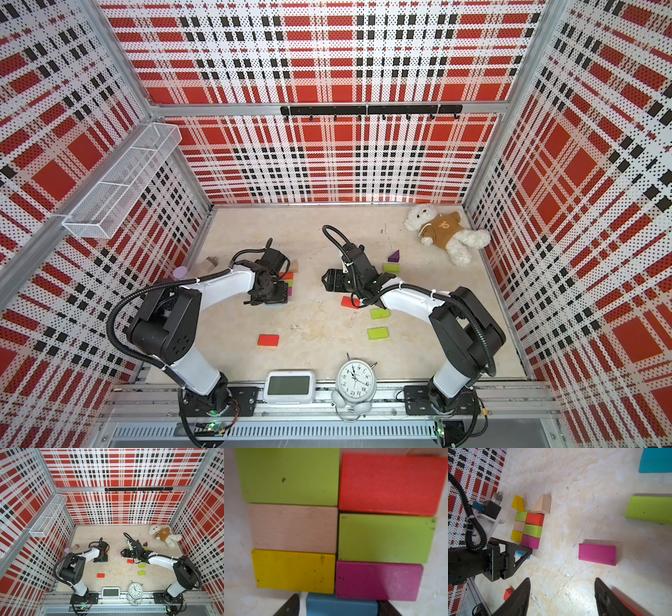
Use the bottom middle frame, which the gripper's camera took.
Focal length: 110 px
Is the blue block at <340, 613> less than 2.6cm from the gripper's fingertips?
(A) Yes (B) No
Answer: A
